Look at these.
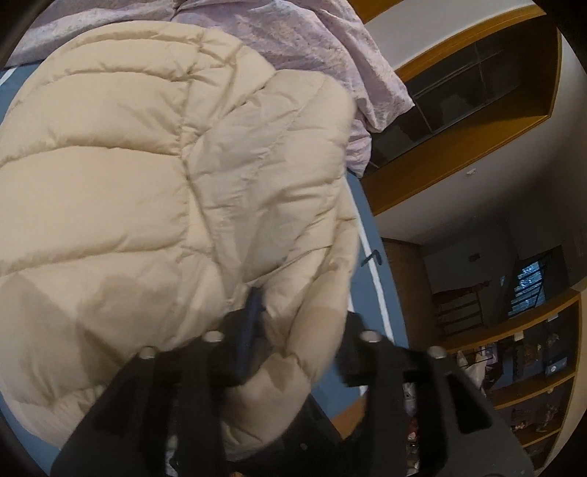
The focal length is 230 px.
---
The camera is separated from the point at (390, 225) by 191.7 centimetres.
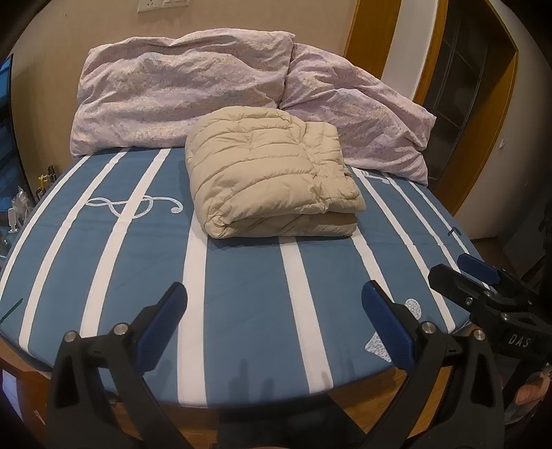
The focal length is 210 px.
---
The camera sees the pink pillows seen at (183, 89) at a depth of 41.8 centimetres.
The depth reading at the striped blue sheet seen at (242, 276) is 25.9 centimetres.
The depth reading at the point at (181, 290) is 10.1 centimetres.
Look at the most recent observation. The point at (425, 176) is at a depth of 64.2 centimetres.
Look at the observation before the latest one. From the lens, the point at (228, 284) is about 12.0 centimetres away.
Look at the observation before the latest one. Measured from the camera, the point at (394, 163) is 153.3 centimetres away.
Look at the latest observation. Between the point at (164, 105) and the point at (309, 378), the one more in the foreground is the point at (309, 378).
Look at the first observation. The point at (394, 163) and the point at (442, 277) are 314.6 centimetres apart.
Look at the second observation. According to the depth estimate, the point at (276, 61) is 44.7 centimetres from the camera.
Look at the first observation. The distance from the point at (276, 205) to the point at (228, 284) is 5.1 centimetres.
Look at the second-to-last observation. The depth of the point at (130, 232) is 8.5 centimetres.
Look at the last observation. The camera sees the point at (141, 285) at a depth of 21.5 centimetres.
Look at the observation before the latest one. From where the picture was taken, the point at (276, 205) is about 11.0 centimetres away.
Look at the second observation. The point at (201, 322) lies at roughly 20.4 centimetres from the camera.
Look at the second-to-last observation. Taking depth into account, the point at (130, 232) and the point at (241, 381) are 8.0 centimetres apart.
